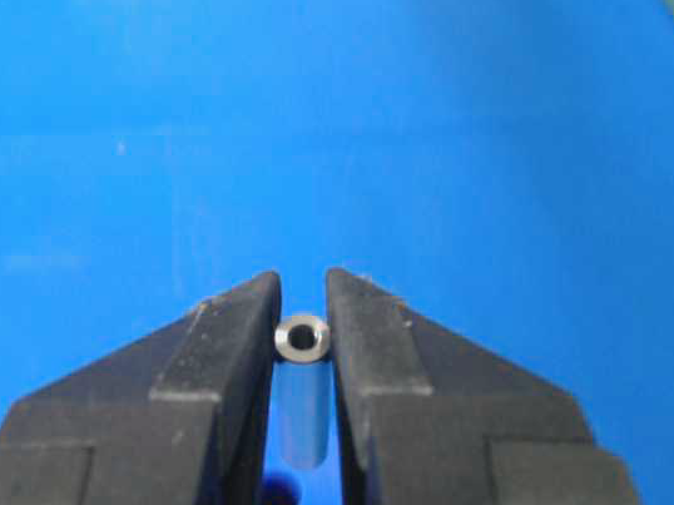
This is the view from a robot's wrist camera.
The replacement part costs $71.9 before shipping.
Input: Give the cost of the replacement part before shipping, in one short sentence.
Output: The replacement part costs $71.9 before shipping.
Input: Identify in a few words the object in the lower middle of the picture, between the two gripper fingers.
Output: A slim rod with a pale, ring-like end
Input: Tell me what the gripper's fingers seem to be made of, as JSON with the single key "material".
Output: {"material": "black plastic or rubber"}
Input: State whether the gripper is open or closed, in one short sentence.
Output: The gripper is nearly closed, with only a narrow gap between its fingers.
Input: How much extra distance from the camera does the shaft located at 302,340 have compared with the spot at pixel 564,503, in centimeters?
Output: approx. 8.4 cm
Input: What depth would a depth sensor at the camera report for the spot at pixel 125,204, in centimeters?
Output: approx. 32.0 cm
